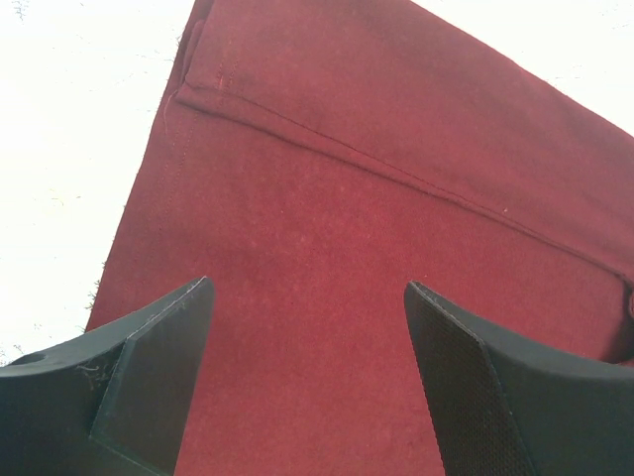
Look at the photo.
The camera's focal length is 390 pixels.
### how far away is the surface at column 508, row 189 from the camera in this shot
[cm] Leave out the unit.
27.2

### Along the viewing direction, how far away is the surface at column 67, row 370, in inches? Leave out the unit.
2.6

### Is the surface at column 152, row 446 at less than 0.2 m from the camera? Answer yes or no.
yes

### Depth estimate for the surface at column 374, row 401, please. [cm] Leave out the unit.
26.4

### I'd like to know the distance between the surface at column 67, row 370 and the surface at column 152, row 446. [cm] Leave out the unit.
4.3

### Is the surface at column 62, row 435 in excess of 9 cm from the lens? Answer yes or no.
no

